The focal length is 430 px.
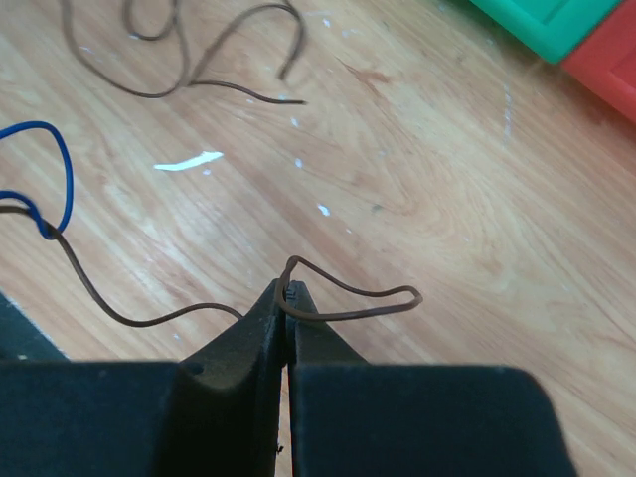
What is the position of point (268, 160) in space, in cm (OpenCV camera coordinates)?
(-2.4, -3.9, 21.2)

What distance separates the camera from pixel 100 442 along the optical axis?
0.030 metres

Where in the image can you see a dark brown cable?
(137, 324)

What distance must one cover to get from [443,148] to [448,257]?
5.4cm

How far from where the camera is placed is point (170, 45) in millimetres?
217

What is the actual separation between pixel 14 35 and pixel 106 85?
2.31 inches

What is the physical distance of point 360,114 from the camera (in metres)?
0.214

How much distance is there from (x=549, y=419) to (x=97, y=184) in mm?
223

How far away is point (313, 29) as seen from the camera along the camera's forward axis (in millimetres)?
217

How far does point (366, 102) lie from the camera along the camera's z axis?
0.703 ft

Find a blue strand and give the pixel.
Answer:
[69, 169]

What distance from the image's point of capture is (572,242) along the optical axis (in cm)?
20.9

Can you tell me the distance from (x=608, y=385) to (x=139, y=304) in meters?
0.227

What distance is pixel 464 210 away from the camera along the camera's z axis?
21.0cm

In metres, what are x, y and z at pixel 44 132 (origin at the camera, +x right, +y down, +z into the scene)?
(-0.140, -0.054, 0.213)

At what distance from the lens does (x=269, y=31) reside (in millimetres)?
217
